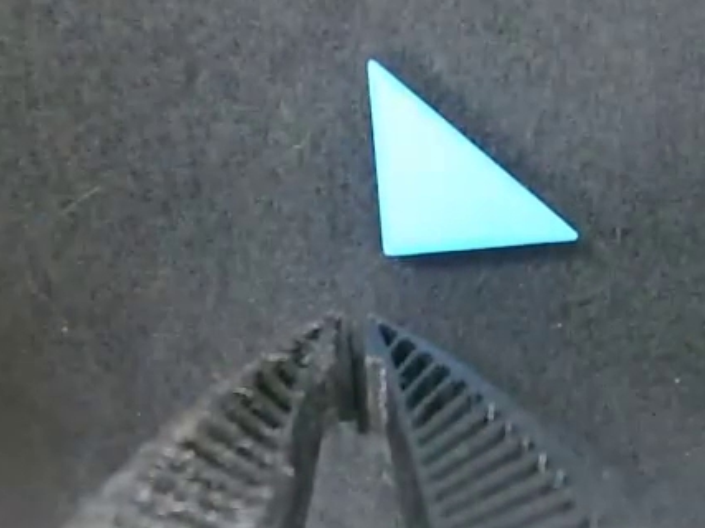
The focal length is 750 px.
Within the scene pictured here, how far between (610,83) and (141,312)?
0.320 ft

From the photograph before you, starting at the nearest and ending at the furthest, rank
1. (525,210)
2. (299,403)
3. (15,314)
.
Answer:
(299,403), (525,210), (15,314)

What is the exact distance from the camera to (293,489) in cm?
9.5

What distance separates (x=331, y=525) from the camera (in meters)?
0.146

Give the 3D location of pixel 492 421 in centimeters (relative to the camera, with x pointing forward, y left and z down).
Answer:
(10.2, -1.9, 2.2)

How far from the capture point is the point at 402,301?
0.140m

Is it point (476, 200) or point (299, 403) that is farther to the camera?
point (476, 200)

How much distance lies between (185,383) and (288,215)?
3.8 cm

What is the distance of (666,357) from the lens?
0.136 m

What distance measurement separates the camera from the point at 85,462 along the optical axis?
0.150m

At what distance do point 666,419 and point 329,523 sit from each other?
66 mm

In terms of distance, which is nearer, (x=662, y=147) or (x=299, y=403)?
(x=299, y=403)

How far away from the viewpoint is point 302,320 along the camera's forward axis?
0.143 meters

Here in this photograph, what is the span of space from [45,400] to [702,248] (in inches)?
5.00

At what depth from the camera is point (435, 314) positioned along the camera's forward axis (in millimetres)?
140

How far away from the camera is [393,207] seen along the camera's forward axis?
132 mm

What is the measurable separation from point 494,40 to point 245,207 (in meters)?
0.056

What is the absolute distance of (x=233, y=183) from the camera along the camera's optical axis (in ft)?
0.467

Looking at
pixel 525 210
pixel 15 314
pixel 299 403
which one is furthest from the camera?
pixel 15 314

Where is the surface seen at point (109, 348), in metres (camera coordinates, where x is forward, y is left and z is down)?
(0.148, 0.046, 0.016)

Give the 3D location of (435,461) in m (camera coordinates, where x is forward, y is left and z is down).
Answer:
(0.096, -0.011, 0.025)

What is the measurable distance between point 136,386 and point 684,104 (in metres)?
0.115
